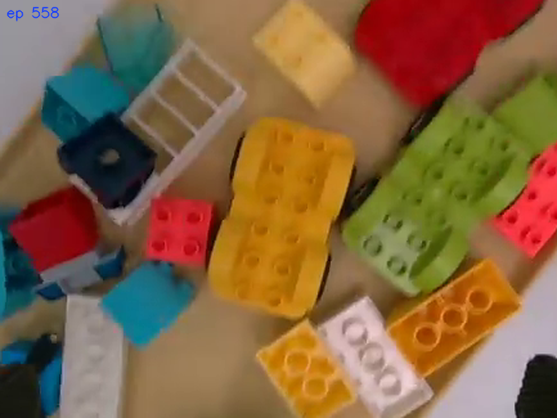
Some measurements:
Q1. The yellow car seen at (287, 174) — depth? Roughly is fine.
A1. 26 centimetres

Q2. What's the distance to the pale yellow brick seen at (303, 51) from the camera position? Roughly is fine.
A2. 26 centimetres

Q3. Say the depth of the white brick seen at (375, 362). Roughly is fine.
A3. 27 centimetres

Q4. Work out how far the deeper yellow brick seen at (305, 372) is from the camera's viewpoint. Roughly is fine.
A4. 26 centimetres

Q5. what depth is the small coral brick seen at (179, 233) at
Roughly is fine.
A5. 26 centimetres

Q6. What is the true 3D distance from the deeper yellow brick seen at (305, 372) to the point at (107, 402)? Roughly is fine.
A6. 11 centimetres

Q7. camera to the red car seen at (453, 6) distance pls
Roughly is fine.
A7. 25 centimetres

